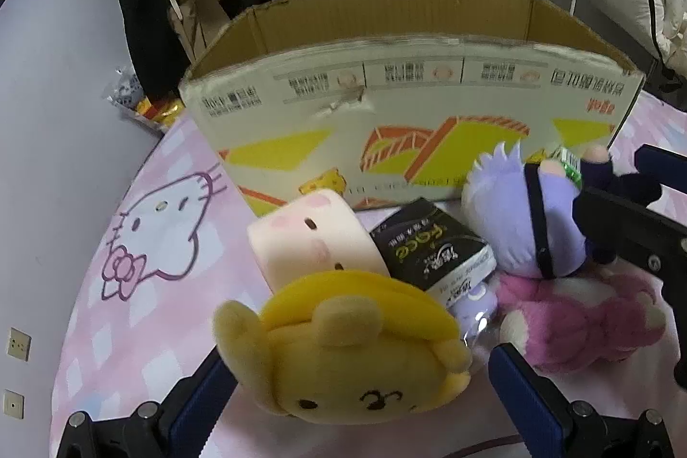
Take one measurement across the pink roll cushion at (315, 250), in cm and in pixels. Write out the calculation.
Actual size: about 5.0 cm
Edge pixels: (264, 276), (363, 226)
Apparent size = sqrt((363 - 264)^2 + (276 - 226)^2) = 111 px
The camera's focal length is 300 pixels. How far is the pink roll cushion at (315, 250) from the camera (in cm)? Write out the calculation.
Distance = focal length * actual size / apparent size = 300 * 5.0 / 111 = 13.5 cm
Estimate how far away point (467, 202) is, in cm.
14.0
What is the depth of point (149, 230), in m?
0.224
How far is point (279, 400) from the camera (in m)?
0.083
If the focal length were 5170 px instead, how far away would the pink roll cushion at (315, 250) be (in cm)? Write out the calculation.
Distance = focal length * actual size / apparent size = 5170 * 5.0 / 111 = 232.9 cm
